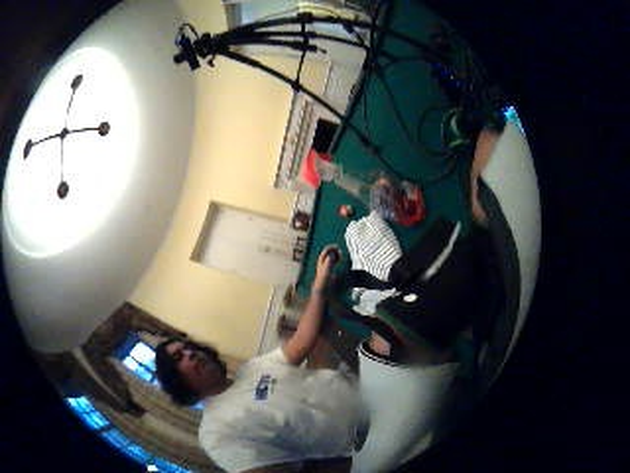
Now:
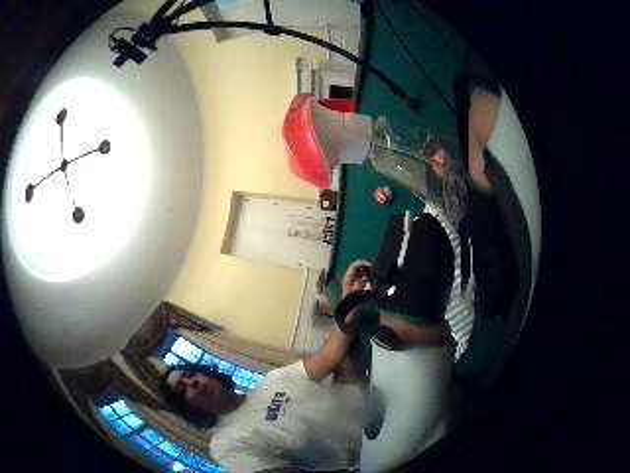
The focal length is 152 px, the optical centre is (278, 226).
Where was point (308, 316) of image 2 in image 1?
[273, 330]
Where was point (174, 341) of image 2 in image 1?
[133, 346]
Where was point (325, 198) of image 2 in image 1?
[298, 218]
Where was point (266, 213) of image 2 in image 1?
[240, 227]
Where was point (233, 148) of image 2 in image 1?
[219, 160]
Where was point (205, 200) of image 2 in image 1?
[182, 204]
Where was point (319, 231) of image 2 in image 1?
[289, 250]
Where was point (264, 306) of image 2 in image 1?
[230, 317]
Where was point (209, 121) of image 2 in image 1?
[202, 129]
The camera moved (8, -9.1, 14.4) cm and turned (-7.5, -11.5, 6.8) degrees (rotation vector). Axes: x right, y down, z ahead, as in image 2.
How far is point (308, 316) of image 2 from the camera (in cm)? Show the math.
Match in image 1: (273, 330)
Lens distortion: too large to triangulate
Depth by eye ≈ 231.4 cm
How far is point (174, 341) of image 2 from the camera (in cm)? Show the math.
Match in image 1: (133, 346)
Lens distortion: too large to triangulate
Depth by eye ≈ 240.1 cm
